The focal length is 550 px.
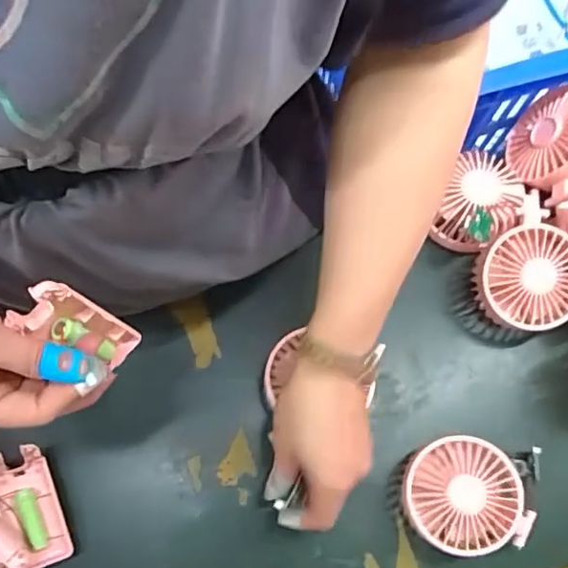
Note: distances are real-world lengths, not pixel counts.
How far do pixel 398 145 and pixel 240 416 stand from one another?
10.39 inches

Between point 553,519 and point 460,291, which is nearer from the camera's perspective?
point 553,519

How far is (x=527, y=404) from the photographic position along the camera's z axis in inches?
19.79

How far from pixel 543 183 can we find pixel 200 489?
1.344 feet

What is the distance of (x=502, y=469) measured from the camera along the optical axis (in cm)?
42.8

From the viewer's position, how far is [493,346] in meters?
0.516

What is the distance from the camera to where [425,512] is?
42.1 cm

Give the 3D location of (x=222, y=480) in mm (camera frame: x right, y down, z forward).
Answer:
(-53, 169, 452)

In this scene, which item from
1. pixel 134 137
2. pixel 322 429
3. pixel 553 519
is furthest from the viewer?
pixel 553 519

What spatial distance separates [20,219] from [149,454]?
260mm

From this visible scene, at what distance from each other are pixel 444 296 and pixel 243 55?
36.2cm

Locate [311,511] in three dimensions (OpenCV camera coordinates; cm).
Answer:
(1.9, 16.3, 38.0)

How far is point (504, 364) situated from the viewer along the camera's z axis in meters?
0.511

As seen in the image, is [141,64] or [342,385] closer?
[141,64]

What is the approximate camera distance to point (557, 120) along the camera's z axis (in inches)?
20.54

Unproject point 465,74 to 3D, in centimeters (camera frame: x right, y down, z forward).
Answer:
(9.5, -11.0, 31.6)

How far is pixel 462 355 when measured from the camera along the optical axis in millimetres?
509

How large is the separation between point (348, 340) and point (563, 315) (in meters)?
0.231

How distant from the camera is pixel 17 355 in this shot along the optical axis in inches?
10.78

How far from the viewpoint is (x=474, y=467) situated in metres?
0.430

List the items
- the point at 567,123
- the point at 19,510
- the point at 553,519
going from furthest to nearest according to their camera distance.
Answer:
the point at 567,123, the point at 553,519, the point at 19,510

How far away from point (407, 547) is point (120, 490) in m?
0.246

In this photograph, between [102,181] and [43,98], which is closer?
[43,98]
